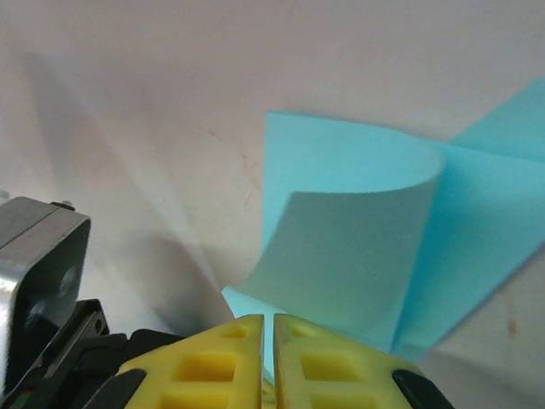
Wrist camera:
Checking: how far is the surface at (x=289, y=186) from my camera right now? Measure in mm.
113 mm

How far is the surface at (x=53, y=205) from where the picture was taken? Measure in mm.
115 mm

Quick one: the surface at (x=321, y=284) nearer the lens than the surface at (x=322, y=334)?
No

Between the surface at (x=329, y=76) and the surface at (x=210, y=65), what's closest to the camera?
The surface at (x=329, y=76)

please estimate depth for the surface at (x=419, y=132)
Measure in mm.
84 mm

